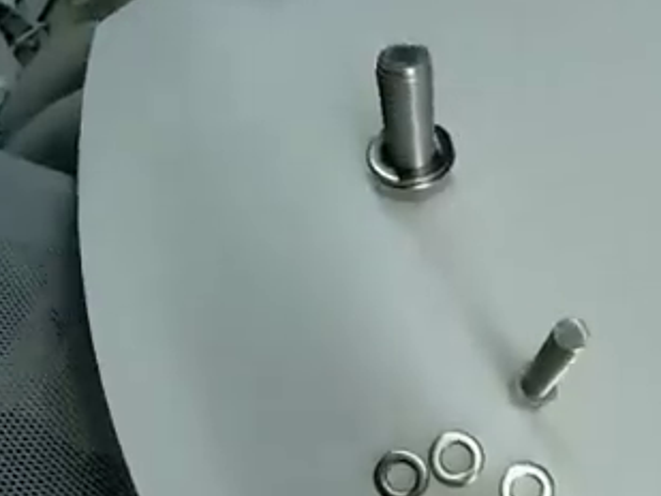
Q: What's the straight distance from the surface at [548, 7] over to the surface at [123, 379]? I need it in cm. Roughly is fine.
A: 33 cm.
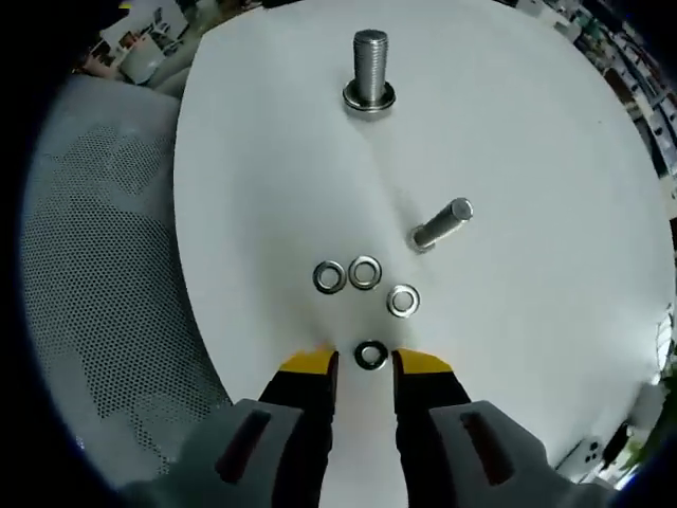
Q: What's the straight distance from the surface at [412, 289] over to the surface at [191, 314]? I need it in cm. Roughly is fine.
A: 16 cm.
